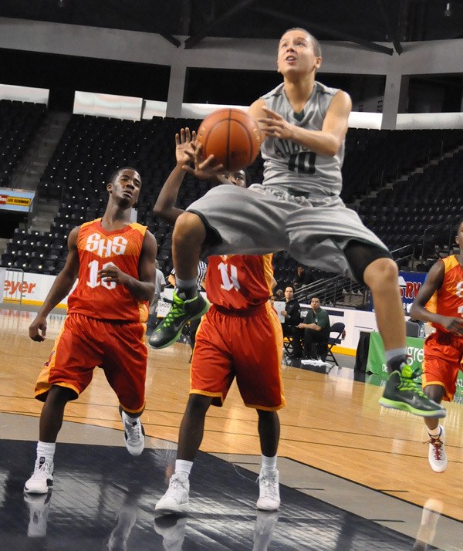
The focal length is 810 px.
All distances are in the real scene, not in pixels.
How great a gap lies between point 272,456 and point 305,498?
16.2 inches

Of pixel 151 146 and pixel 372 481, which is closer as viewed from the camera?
pixel 372 481

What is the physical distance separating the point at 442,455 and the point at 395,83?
1974 cm

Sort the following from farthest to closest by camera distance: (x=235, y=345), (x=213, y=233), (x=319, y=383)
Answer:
(x=319, y=383), (x=235, y=345), (x=213, y=233)

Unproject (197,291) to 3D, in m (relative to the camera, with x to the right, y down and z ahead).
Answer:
(-0.15, 0.07, 3.62)

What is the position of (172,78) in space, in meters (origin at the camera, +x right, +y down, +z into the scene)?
(-1.87, -6.23, 25.67)

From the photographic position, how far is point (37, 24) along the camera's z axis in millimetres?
25641

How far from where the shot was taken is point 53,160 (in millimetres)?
23312

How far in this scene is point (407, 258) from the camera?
60.2 ft

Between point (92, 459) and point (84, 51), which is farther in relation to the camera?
point (84, 51)

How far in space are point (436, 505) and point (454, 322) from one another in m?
1.11

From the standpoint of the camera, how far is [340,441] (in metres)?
6.64

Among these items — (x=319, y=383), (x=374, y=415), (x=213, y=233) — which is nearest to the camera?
(x=213, y=233)

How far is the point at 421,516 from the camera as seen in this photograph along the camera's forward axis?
4406 mm

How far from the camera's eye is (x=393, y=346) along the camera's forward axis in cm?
300

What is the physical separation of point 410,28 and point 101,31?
975cm

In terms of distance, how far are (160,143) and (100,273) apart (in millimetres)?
19723

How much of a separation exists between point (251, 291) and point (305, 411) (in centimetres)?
420

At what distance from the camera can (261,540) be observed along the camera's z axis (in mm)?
3545

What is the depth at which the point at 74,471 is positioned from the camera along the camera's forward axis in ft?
14.6

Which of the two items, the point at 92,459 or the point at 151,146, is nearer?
the point at 92,459

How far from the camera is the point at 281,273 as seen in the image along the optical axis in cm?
1850

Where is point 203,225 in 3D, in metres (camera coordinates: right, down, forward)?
(-0.11, -0.19, 3.14)
